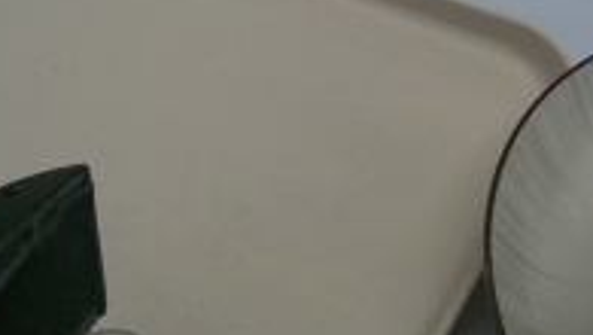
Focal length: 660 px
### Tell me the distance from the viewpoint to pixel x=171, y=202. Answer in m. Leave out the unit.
0.214

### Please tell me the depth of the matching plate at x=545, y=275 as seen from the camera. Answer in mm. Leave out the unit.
170

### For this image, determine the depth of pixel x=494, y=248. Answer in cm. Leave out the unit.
15.8

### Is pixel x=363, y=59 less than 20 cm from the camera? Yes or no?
no

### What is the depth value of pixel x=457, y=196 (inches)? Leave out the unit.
8.0

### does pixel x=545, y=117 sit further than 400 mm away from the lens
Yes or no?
no

